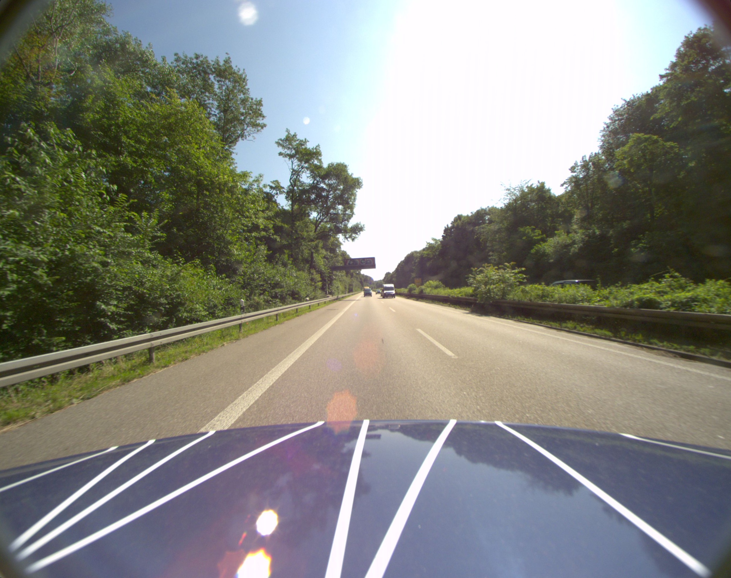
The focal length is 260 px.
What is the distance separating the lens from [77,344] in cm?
584

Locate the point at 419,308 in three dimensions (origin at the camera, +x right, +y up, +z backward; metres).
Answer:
(4.48, -1.36, -21.77)

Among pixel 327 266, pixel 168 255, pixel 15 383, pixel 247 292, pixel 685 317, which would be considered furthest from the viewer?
pixel 327 266

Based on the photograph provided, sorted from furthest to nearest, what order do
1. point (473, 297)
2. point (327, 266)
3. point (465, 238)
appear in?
point (465, 238), point (327, 266), point (473, 297)

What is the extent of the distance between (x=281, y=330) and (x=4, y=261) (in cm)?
749

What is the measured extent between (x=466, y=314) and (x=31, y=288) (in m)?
16.5

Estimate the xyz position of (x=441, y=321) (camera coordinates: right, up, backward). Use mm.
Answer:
(3752, -1492, -12972)

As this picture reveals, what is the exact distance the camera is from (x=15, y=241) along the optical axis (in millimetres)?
5299

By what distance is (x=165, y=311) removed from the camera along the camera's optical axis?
9.19 metres

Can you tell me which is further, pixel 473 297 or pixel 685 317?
pixel 473 297

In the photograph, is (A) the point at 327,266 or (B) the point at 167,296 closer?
(B) the point at 167,296

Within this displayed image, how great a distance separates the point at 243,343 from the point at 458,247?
67478mm

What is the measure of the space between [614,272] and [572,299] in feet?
69.8

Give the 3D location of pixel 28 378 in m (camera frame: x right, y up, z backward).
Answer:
(-4.73, -1.21, -3.59)

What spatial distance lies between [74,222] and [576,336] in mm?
14980

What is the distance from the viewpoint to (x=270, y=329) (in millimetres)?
11479

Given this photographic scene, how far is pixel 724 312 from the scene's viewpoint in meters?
5.50

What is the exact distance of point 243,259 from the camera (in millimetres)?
15894

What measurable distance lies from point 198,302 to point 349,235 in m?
33.7

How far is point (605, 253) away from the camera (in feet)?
84.0

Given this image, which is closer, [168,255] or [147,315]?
[147,315]

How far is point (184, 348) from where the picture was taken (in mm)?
8603

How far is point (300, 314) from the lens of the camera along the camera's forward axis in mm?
17467
